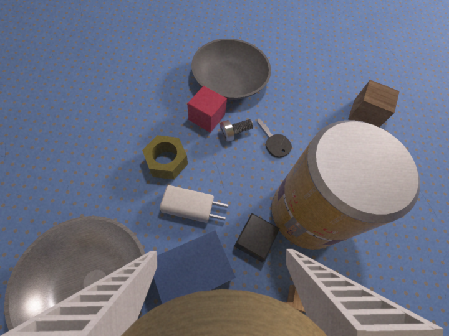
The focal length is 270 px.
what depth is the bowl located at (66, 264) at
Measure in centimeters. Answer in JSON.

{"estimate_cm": 22.9}

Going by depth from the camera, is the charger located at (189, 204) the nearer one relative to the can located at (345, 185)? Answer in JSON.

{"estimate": false}

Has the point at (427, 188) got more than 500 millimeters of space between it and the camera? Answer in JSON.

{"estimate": false}

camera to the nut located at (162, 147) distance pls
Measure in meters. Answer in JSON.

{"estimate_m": 0.278}

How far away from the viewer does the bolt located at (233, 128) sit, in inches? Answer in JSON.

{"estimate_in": 11.3}

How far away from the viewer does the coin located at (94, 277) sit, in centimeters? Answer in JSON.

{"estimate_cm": 22.4}

